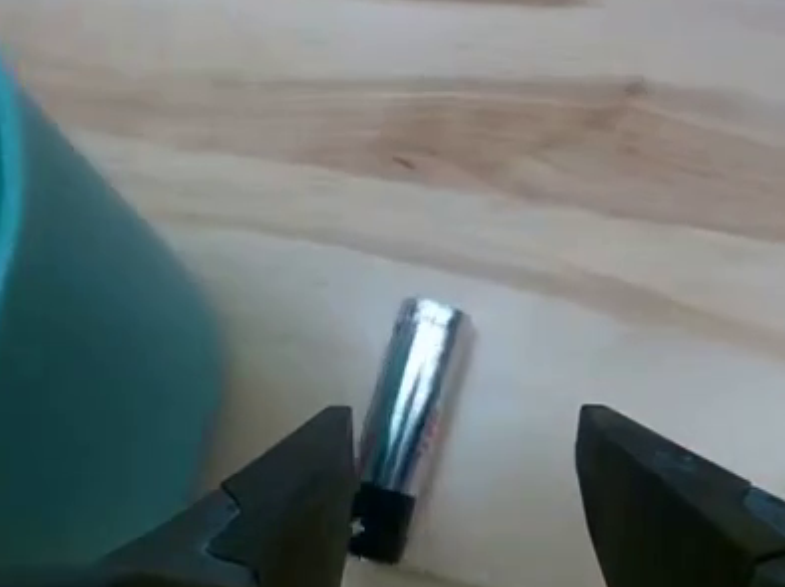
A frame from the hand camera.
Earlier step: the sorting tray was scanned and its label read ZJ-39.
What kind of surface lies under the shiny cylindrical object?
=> The shiny cylindrical object is lying on a light wooden surface.
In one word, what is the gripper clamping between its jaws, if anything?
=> Nothing
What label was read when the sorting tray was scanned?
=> The sorting tray's label read ZJ-39.
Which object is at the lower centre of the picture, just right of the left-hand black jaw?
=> It is a silver battery with a black end.
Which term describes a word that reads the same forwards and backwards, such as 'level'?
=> Such a word is called a palindrome.
How far should the hand move laterally to line up with the silvery battery located at (409, 406)?
=> Roughly 0.9 cm to the left.
